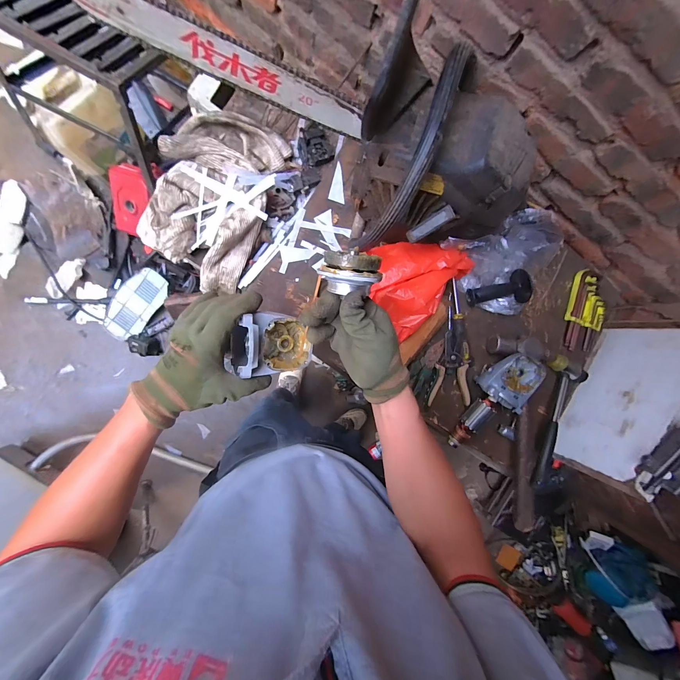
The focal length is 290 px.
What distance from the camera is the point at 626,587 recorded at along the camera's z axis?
3.858ft

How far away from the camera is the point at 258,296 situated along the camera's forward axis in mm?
345

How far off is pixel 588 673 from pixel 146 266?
262.9cm

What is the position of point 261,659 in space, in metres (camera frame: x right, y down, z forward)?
(-0.052, 0.211, 0.189)

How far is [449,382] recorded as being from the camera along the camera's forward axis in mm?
572

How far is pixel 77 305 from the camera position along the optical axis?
48.75 inches

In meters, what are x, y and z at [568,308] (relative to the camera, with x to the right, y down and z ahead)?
(0.491, -0.067, 0.612)

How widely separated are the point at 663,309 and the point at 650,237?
0.268 meters

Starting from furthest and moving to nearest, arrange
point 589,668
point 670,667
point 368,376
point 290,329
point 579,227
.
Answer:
point 589,668
point 670,667
point 579,227
point 290,329
point 368,376

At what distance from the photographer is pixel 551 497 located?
4.236 feet

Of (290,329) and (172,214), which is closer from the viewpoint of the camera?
(290,329)

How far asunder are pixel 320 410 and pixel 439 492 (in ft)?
3.363

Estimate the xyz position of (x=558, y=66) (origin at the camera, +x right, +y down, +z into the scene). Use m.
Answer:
(0.373, -0.468, 0.488)

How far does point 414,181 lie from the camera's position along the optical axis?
0.340 metres

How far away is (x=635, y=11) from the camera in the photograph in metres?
0.388

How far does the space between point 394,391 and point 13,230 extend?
1.846 meters

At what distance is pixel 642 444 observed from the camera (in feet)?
1.714

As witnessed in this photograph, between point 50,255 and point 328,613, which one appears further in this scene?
point 50,255

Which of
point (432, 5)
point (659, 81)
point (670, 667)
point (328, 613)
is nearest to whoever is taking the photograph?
point (328, 613)

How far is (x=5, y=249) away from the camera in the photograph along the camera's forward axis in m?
1.271

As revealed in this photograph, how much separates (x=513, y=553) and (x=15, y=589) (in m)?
1.835

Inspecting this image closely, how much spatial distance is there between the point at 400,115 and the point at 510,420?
574mm

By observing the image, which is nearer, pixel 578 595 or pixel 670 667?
pixel 670 667
